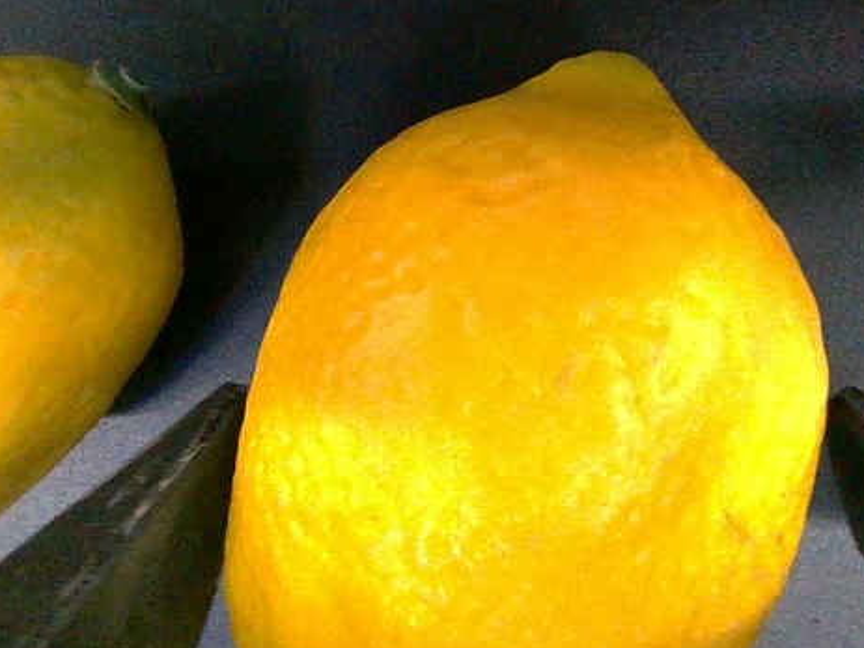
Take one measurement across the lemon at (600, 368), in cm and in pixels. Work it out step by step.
Physical size ≈ 6.0 cm
Endpoints: (256, 368), (825, 368)
Size in the image = 825 − 256 = 569 px
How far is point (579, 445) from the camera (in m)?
0.06
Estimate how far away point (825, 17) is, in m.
0.11
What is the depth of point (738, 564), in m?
0.07
